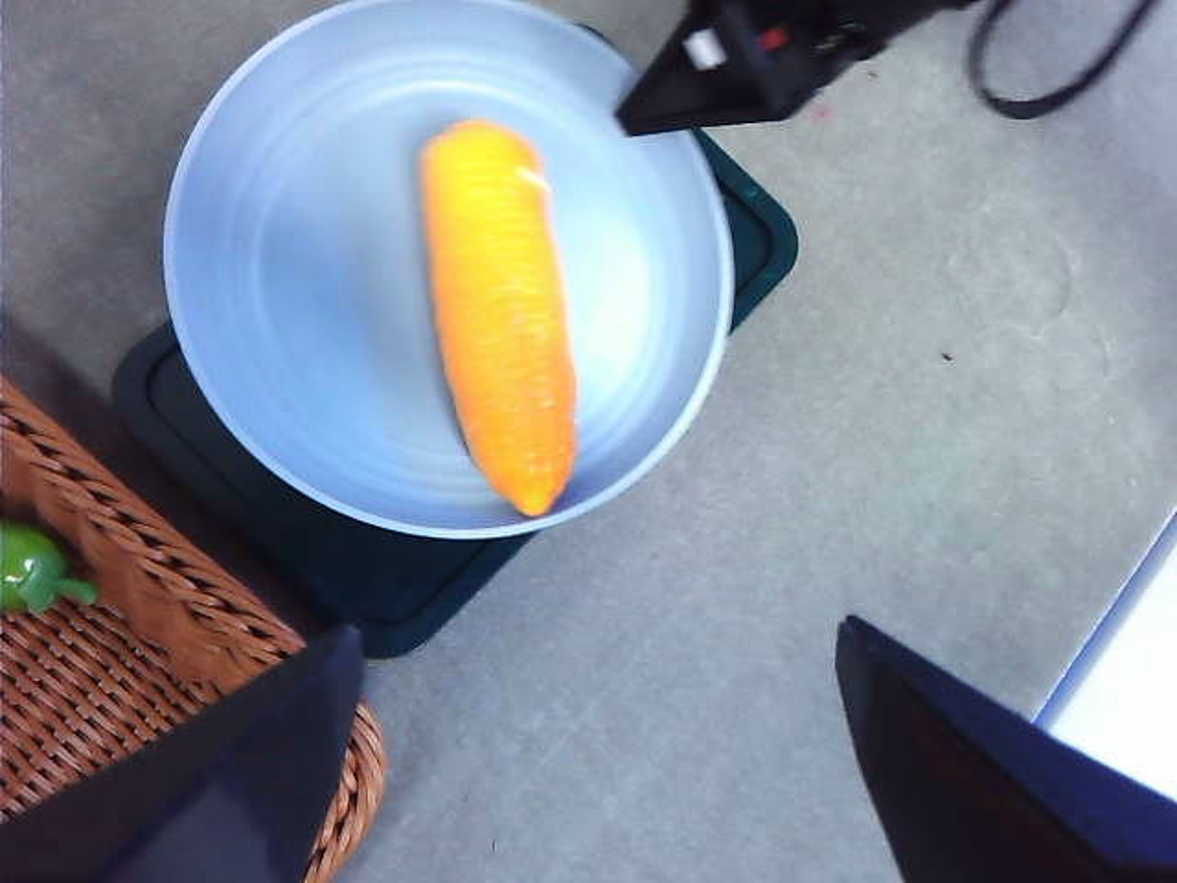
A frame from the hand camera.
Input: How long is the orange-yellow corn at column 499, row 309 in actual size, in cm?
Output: That's around 14.5 centimetres.
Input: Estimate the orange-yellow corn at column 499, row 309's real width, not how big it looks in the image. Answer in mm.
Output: Roughly 47 millimetres.
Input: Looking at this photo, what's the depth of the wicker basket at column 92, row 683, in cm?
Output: 29.9 centimetres or so.
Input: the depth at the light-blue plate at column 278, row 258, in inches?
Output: Around 12.8 inches.
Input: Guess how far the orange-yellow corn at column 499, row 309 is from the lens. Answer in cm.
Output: Roughly 29.4 centimetres.
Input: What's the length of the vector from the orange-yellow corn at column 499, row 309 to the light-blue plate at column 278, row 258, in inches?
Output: Roughly 3.8 inches.
